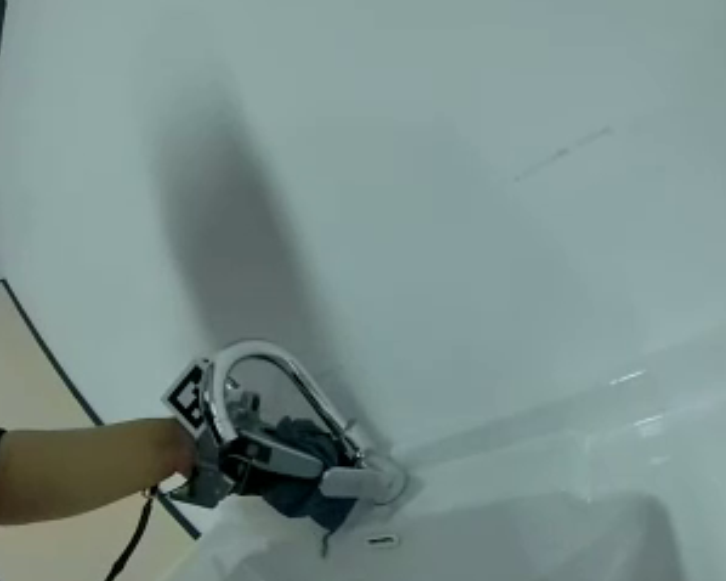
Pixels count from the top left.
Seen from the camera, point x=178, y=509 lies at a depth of 32.8 inches.
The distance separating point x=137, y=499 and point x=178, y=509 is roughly 4.7 inches.
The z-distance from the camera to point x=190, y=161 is 19.4 inches.
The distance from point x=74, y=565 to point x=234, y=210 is 36.3 inches.
